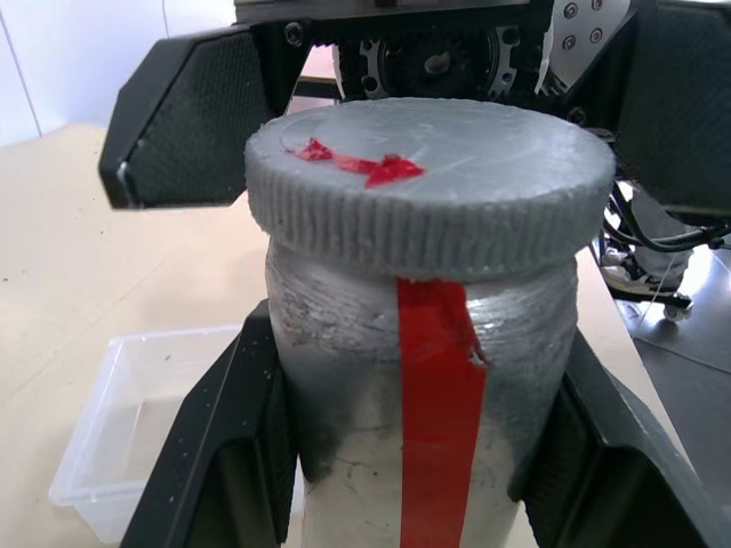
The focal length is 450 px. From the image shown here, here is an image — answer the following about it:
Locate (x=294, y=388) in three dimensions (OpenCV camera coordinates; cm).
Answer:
(-1.1, 1.7, 6.7)

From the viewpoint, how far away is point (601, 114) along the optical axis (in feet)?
0.319

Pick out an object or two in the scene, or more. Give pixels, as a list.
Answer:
- shallow clear plastic box (149, 422)

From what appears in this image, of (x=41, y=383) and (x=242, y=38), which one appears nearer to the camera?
(x=242, y=38)

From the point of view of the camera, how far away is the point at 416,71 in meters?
0.117

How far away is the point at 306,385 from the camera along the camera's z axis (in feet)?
0.210

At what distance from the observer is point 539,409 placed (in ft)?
0.207

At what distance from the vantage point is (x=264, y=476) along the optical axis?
0.062 m

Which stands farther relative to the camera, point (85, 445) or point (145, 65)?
point (85, 445)

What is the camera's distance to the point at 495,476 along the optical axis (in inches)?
2.58

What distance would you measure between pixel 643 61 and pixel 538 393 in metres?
0.065

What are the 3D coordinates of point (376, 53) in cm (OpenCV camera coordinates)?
(0.3, -5.7, 11.4)

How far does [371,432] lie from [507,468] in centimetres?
2.2

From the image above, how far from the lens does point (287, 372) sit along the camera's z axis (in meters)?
0.067

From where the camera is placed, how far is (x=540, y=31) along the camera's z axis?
104mm

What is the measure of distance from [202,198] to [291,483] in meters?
0.050

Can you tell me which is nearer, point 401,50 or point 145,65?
point 145,65
